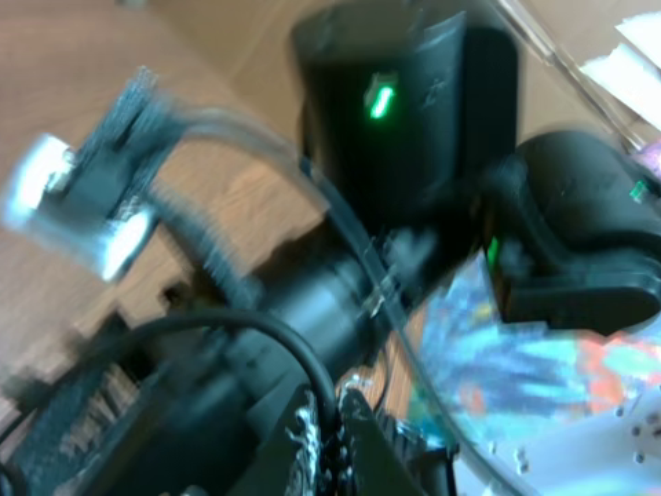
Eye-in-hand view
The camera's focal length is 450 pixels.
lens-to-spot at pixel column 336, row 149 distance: 146mm.
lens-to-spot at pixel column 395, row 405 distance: 672mm.
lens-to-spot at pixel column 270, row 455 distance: 64mm.
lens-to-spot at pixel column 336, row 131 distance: 141mm.
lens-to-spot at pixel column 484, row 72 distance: 137mm.
